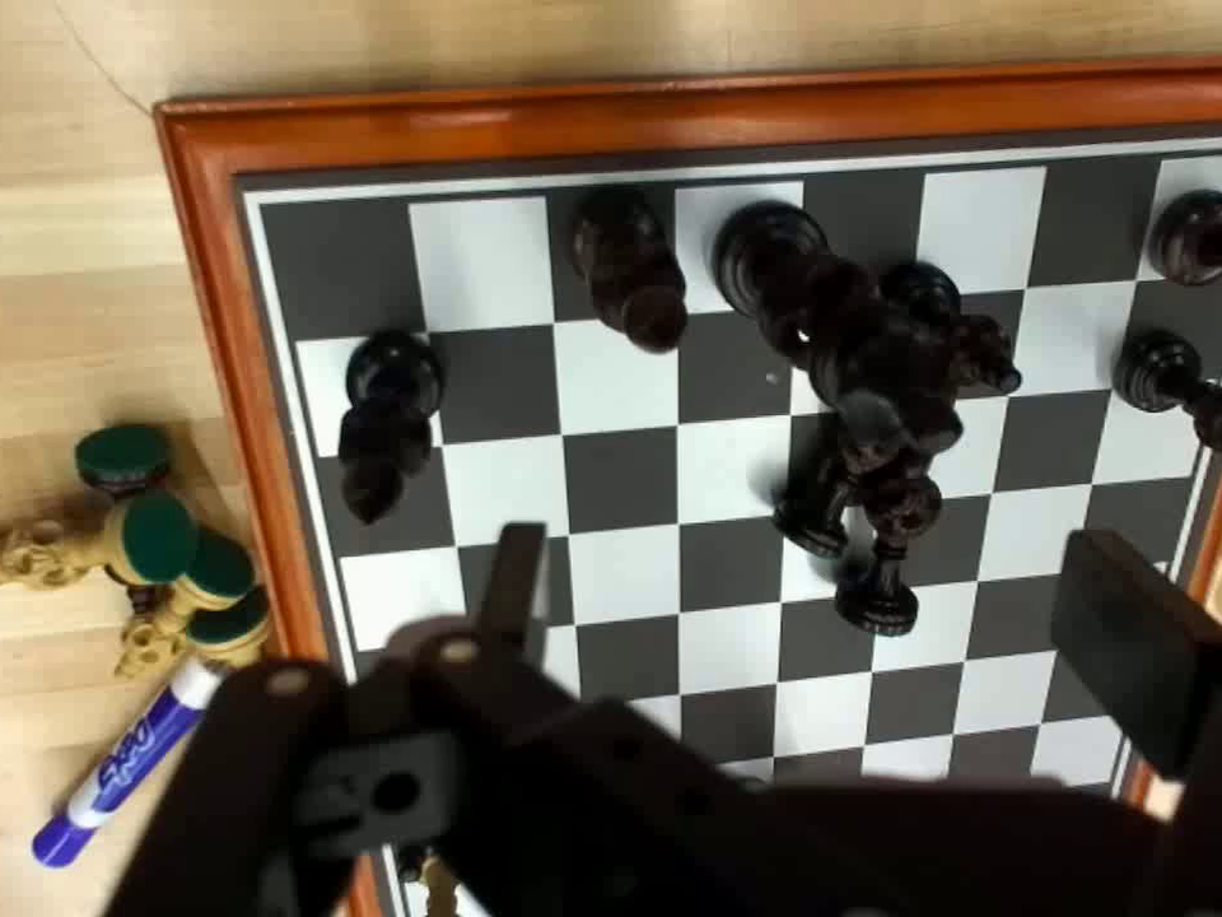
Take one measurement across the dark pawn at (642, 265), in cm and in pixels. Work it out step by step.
Real size ≈ 2.3 cm
Opposite edges: (589, 289), (672, 253)
Size in the image = √((672 − 589)² + (289 − 253)²) = 90 px
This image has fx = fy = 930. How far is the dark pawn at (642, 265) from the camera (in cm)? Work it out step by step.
Depth = focal length × real size / size in the image = 930 × 2.3 / 90 = 23.8 cm
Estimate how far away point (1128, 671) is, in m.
0.138
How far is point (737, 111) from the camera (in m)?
0.277
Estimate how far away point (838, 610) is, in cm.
36.3
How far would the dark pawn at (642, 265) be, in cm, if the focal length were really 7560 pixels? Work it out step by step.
Depth = focal length × real size / size in the image = 7560 × 2.3 / 90 = 193.2 cm
